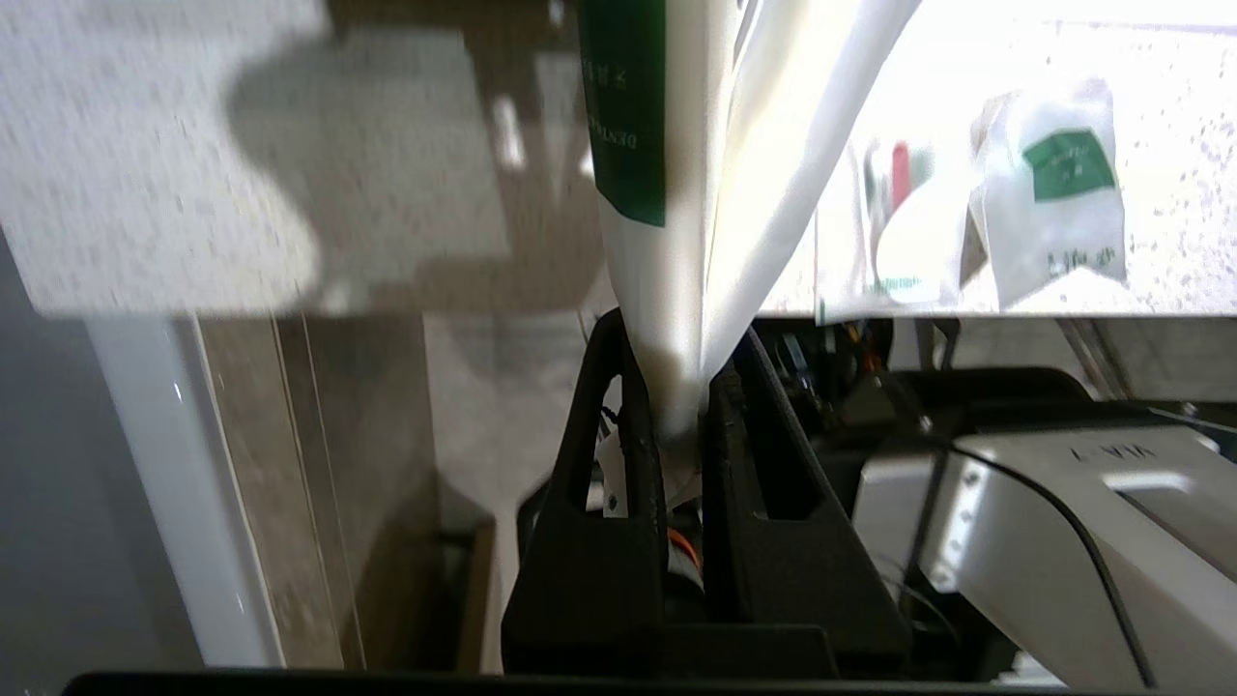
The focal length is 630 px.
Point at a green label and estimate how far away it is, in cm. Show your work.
Position in the image: (1067, 160)
Opposite edges: (1061, 132), (1074, 194)
Size in pixels = sqrt((1074 - 1061)^2 + (194 - 132)^2) = 63 px
Actual size: about 2.7 cm
Distance = focal length * actual size / size in pixels = 630 * 2.7 / 63 = 27.0 cm
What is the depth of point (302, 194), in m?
0.254
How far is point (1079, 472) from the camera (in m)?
0.420
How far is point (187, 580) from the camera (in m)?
0.617
